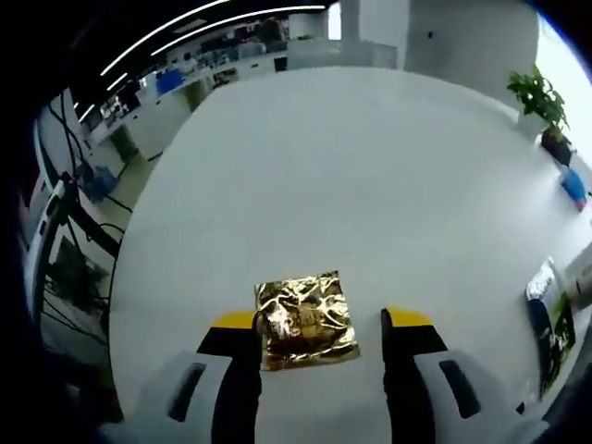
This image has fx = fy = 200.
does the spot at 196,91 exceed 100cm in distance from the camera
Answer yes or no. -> Yes.
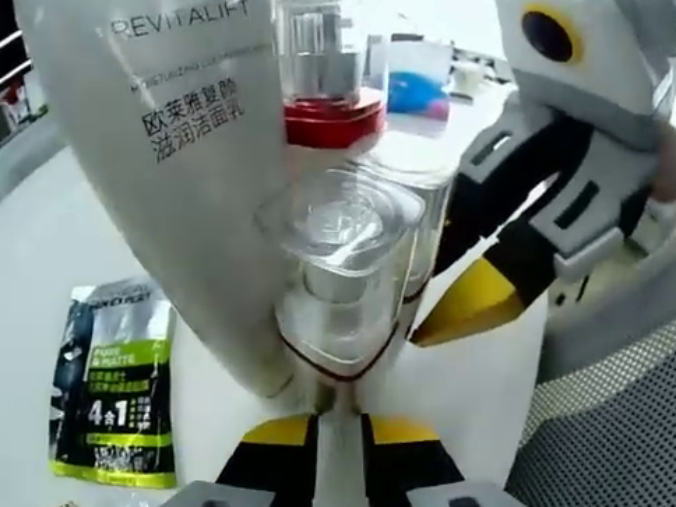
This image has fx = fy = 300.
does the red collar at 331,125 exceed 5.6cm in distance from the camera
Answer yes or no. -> Yes.
